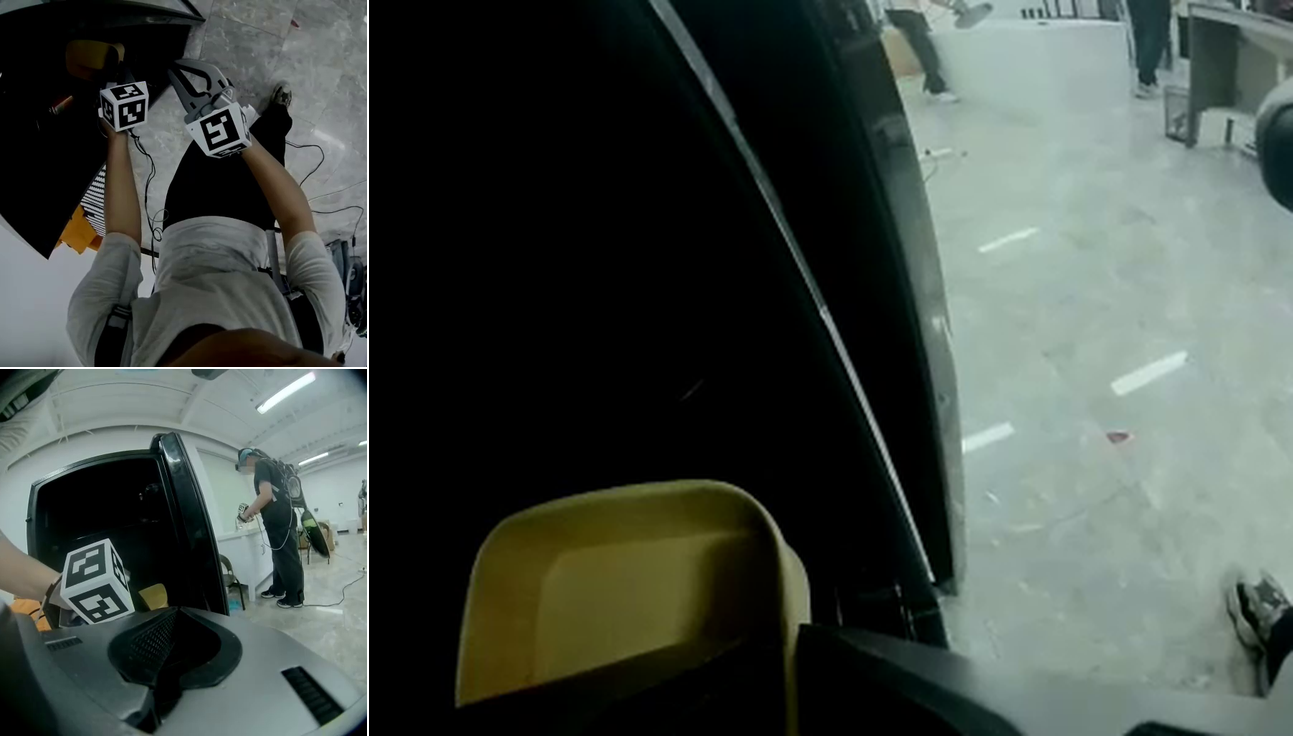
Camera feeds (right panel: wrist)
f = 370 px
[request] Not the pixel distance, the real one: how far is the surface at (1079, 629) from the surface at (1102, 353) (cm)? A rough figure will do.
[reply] 66 centimetres
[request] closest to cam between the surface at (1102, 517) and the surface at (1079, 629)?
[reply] The surface at (1079, 629)
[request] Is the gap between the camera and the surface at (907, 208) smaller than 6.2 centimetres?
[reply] No
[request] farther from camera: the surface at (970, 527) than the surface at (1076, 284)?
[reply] No
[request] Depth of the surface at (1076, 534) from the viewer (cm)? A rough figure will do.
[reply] 61 centimetres
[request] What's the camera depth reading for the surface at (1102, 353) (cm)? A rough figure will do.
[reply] 87 centimetres
